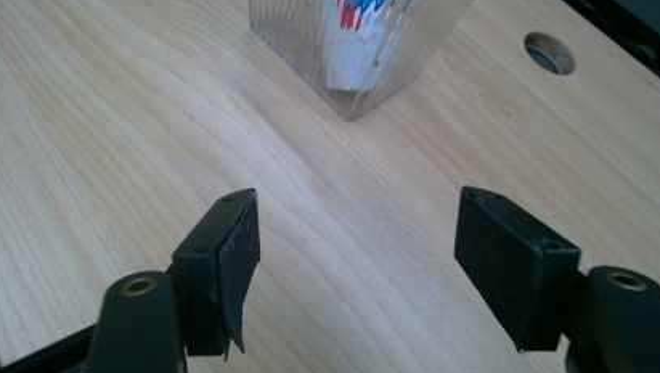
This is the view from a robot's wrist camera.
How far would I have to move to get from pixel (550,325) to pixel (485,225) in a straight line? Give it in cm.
Around 2.5cm.
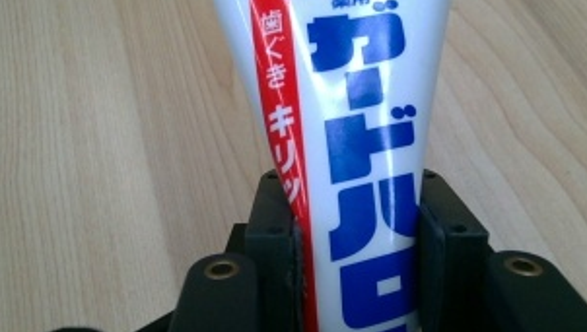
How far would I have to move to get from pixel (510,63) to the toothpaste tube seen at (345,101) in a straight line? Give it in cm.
Around 14.3cm.
